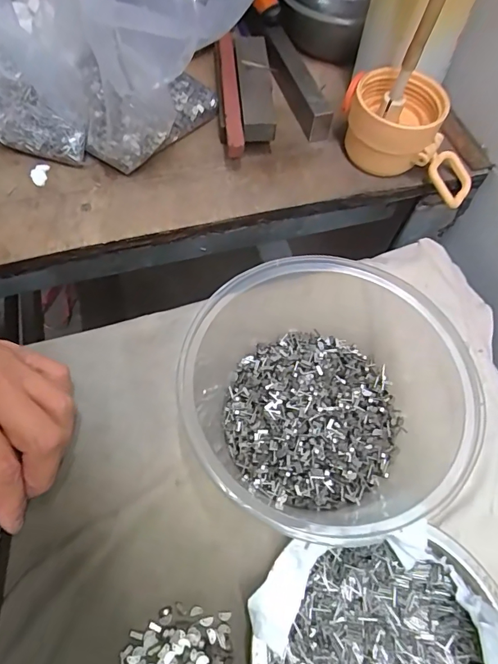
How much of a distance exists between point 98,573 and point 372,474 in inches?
5.98

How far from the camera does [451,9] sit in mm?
265

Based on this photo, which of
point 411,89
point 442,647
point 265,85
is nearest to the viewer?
point 442,647

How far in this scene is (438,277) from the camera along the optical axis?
0.325 m

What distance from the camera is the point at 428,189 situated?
33.7cm

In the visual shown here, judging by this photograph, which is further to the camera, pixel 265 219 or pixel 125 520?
pixel 265 219

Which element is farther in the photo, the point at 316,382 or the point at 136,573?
the point at 316,382

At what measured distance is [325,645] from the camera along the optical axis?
0.213 meters

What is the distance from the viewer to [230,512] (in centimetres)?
24.3

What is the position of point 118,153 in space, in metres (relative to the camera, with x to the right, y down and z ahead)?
(-0.092, -0.126, 0.304)

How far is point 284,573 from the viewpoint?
21.5 cm

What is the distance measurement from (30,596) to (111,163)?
27.3cm

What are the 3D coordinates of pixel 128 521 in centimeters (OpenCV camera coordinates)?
(-6.4, 10.1, 23.3)

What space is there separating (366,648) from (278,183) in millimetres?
289

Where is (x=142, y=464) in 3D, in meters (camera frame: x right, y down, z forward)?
(-0.061, 0.075, 0.249)

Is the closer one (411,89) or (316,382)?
(316,382)

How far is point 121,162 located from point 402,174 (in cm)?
20.9

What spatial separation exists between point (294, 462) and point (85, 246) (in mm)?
195

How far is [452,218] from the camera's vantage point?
377mm

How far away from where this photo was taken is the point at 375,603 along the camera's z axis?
0.727 ft

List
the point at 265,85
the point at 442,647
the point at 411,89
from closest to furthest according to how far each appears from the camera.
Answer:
1. the point at 442,647
2. the point at 411,89
3. the point at 265,85

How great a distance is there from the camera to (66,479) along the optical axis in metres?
0.246

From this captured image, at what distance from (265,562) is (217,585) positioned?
1.05 inches
